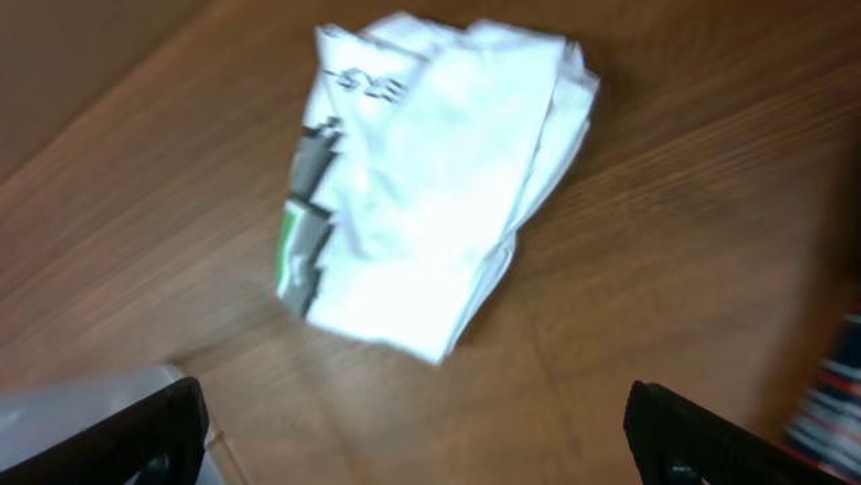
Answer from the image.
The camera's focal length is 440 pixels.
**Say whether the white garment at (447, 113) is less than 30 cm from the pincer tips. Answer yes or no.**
Yes.

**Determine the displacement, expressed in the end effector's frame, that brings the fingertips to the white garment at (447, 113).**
Right by 1.0 cm, up by 3.7 cm, forward by 16.5 cm.

